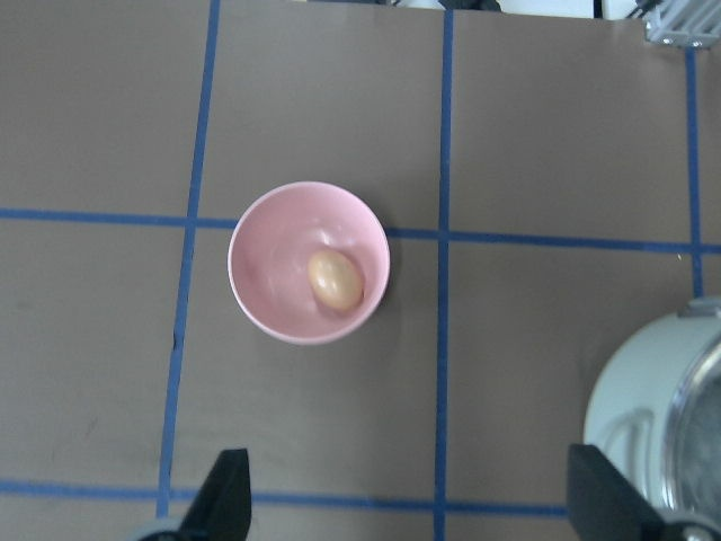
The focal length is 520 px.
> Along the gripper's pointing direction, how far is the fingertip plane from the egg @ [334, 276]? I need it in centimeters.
About 29.5 cm
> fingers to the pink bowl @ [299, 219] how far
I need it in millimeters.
About 337 mm
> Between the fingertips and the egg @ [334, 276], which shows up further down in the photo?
The fingertips
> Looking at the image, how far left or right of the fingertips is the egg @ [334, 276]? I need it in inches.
Left by 1.5 in
